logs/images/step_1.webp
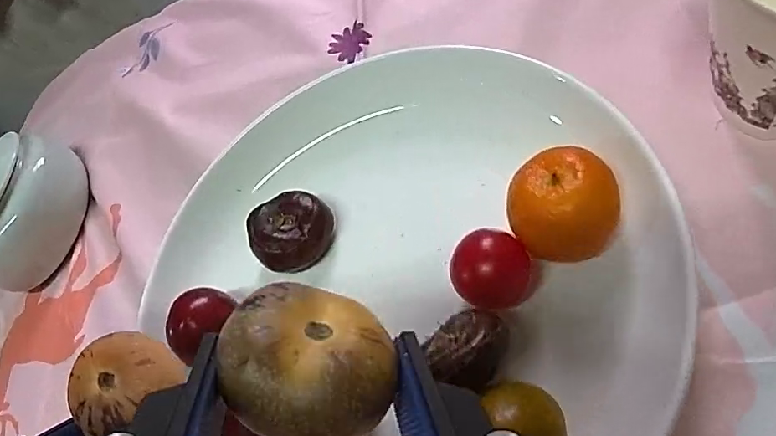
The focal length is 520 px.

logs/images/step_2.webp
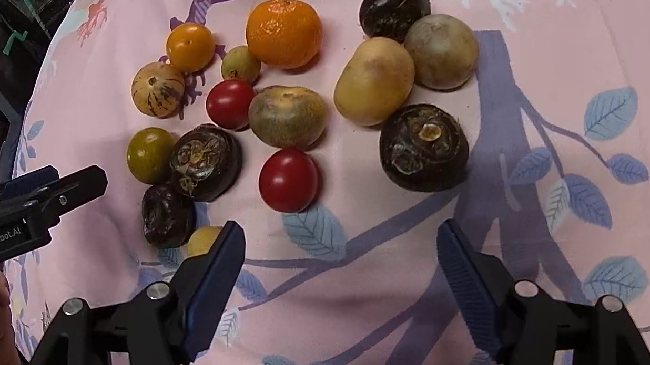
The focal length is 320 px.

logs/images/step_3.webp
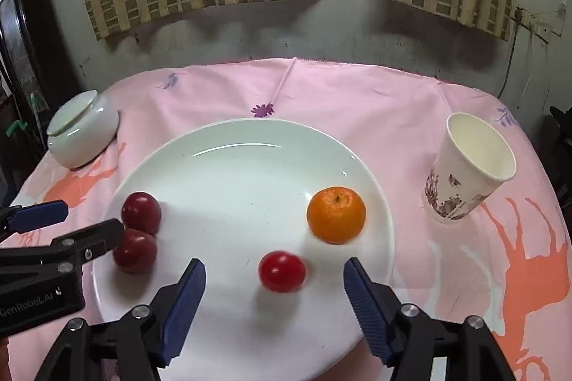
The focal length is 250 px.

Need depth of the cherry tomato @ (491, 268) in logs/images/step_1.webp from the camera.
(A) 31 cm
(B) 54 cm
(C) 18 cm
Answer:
C
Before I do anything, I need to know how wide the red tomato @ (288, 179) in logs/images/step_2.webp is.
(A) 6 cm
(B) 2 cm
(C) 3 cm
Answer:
C
